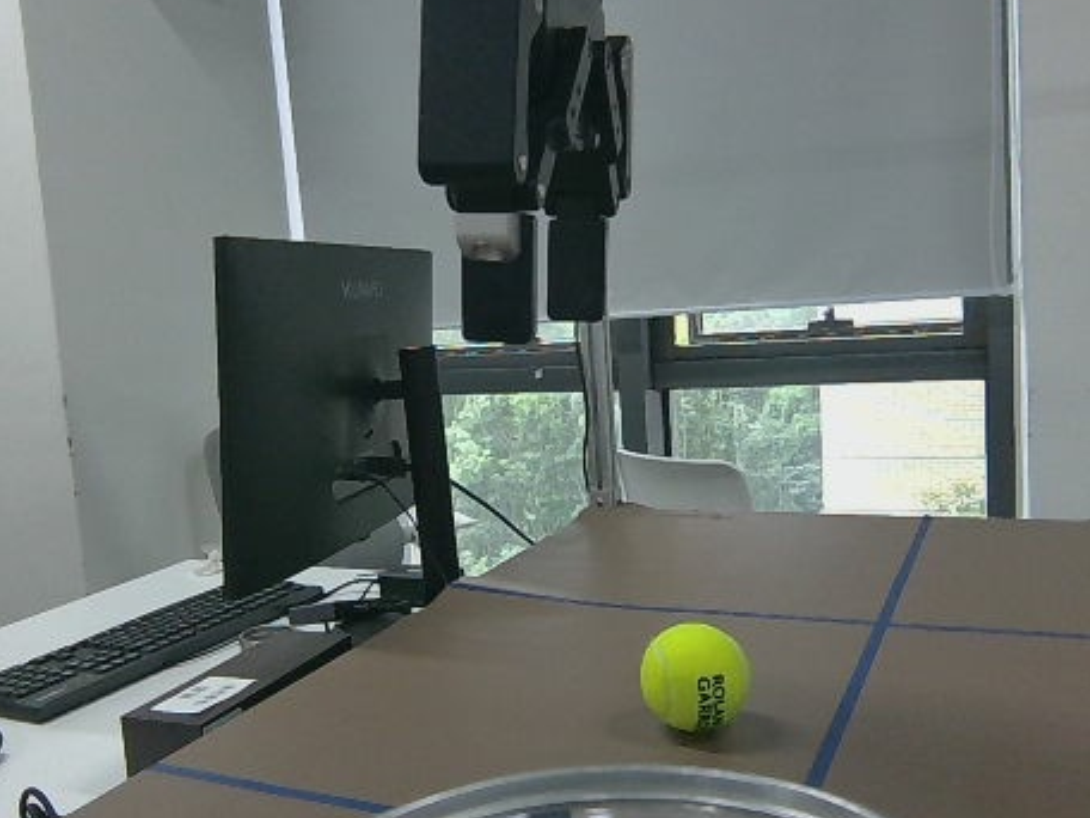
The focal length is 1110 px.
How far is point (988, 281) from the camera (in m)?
2.350
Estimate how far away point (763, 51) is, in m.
2.425
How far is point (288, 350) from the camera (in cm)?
103.9
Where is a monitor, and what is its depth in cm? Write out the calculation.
Location: (323, 410)
Endpoints: (322, 243), (328, 558)
Apparent size = √((328 - 322)² + (558 - 243)²) = 315 px
Physical size ≈ 31.6 cm
Depth = focal length × physical size / apparent size = 1110 × 31.6 / 315 = 111.4 cm
